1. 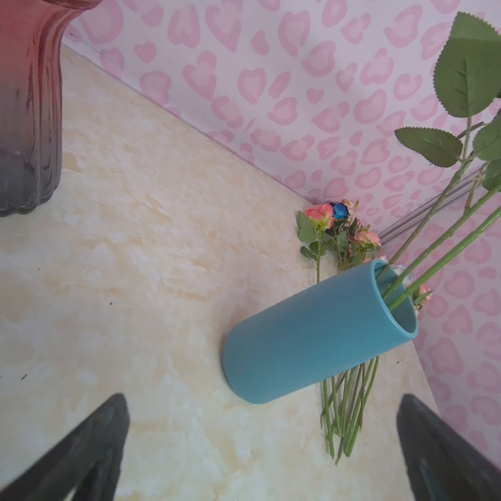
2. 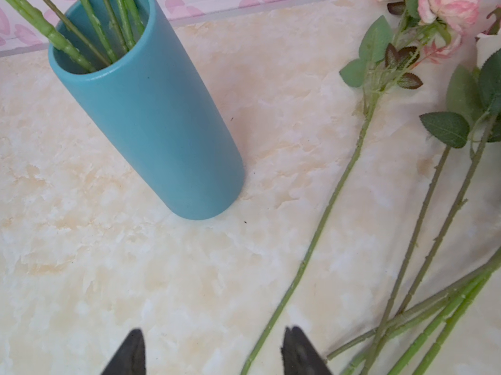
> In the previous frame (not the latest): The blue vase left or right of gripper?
Right
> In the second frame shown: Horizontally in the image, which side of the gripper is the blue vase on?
Left
